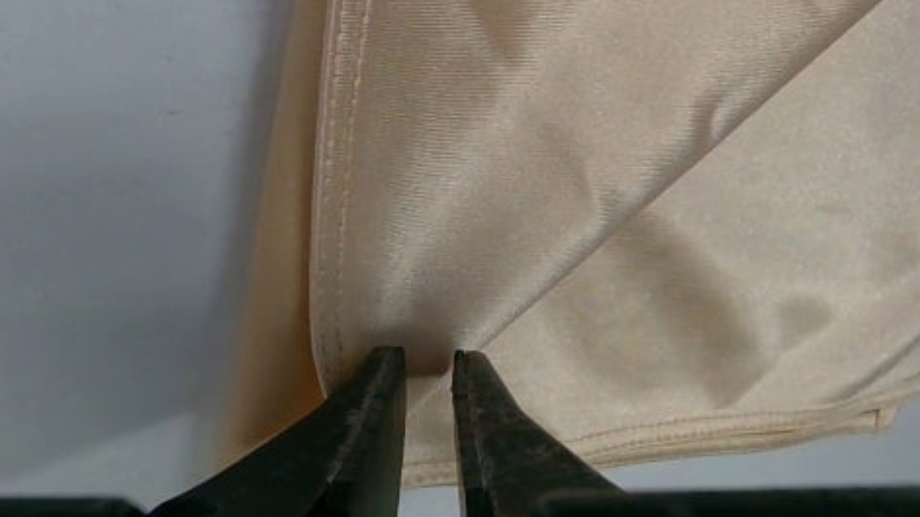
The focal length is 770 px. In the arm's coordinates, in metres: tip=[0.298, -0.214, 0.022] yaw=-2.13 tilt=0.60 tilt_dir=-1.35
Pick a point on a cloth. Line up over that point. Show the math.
Cloth: at (676, 106)
Going straight down, the gripper lands at: (408, 338)
Error right in the picture ≈ 0.062 m
Error up in the picture ≈ 0.041 m
Picture right, in the arm's axes = (cos(yaw), sin(yaw)) = (cos(-2.13), sin(-2.13)) = (-0.531, -0.848)
Picture up, in the arm's axes = (-sin(yaw), cos(yaw)) = (0.848, -0.531)
Move = error right · picture right + error up · picture up = 0.062 · (-0.531, -0.848) + 0.041 · (0.848, -0.531) = (0.002, -0.074) m
Target = tip + move = (0.298, -0.214) + (0.002, -0.074) = (0.300, -0.288) m
Length of the move = √(0.002² + (-0.074)²) = 0.074 m
Already lined up (within 0.02 m)? 0.074 ≥ 0.02, so no
